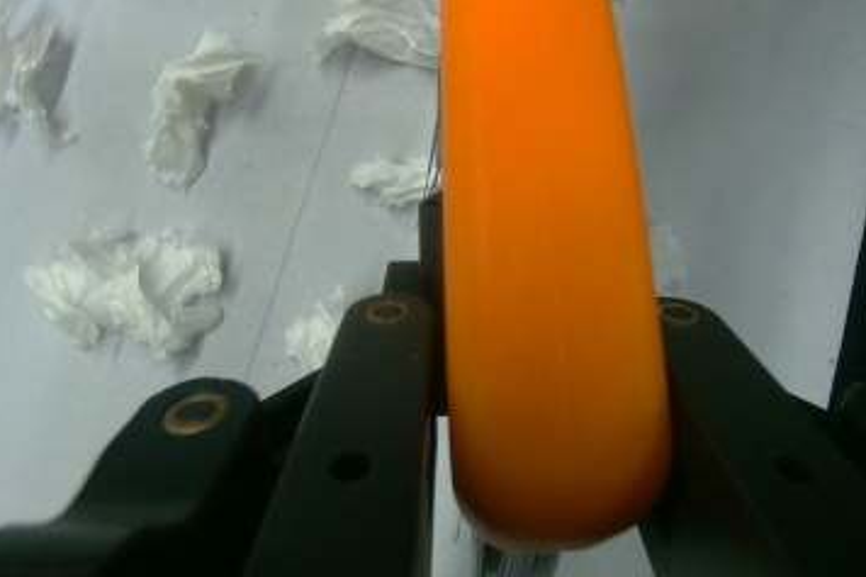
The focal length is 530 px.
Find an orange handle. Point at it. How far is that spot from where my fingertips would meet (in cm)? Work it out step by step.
Where the fingertips would meet: at (490, 262), depth ≈ 10.8 cm
Orange handle: at (558, 388), depth ≈ 6.6 cm
Forward = object depth − fingertip depth = 6.6 − 10.8 = -4.2 cm
Right of the fingertips ≈ 0.7 cm
Down from the fingertips ≈ 1.8 cm
Total distance = √(forward² + right² + down²) = √((-4.2)² + 0.7² + 1.8²) = 4.6 cm
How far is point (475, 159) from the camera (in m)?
0.073
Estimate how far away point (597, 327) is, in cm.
6.8
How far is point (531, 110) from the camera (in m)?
0.075
